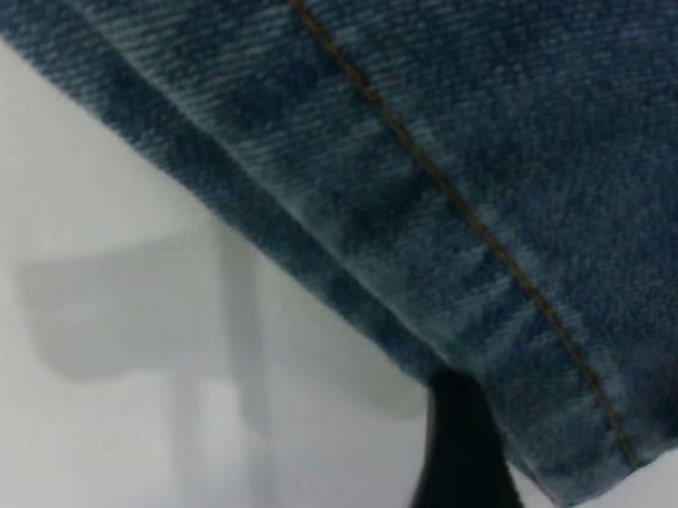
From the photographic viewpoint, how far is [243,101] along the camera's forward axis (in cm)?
8.4

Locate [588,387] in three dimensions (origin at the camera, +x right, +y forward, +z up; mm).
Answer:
(37, 111, -20)

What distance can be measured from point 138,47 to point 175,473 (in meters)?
0.09

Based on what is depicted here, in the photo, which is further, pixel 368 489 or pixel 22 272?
pixel 368 489

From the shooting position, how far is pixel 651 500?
0.15 meters

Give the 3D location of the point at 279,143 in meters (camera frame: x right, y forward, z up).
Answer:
(-0.007, 0.086, 0.013)

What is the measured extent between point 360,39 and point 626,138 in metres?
0.04

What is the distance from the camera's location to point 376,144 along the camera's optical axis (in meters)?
0.09

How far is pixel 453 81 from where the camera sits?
0.282 feet

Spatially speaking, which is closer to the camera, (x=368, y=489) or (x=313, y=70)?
(x=313, y=70)

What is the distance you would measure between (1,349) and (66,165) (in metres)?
0.04

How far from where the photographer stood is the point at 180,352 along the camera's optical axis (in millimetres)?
124

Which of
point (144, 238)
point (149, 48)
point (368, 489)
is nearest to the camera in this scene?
point (149, 48)

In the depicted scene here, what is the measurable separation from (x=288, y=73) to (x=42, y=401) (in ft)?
0.25

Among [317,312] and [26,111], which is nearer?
[26,111]

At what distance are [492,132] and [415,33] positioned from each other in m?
0.01

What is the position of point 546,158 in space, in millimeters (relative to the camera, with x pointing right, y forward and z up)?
(25, 92, 12)

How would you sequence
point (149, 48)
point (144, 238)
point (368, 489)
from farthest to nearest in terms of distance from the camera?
point (368, 489) → point (144, 238) → point (149, 48)

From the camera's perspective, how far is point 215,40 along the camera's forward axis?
0.08m

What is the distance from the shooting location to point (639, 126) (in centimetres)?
9.3

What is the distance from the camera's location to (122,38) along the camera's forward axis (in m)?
0.08

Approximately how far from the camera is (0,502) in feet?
0.47

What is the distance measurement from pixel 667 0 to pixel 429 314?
0.153ft
